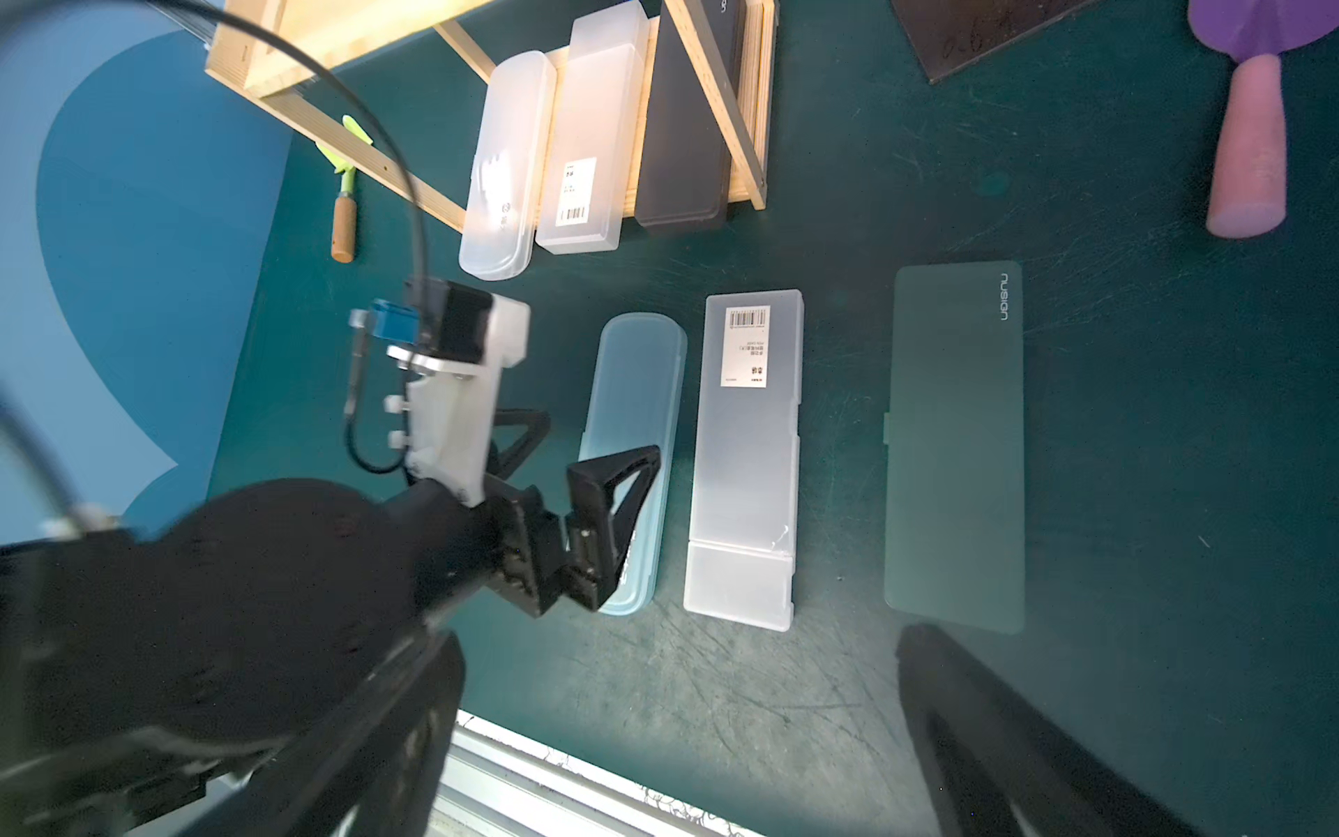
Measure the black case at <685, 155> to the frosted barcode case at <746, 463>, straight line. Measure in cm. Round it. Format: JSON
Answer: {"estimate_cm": 23}
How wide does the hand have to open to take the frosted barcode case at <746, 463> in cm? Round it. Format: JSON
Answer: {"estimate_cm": 7}
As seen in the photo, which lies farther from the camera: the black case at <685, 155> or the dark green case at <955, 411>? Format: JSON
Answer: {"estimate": "black case"}
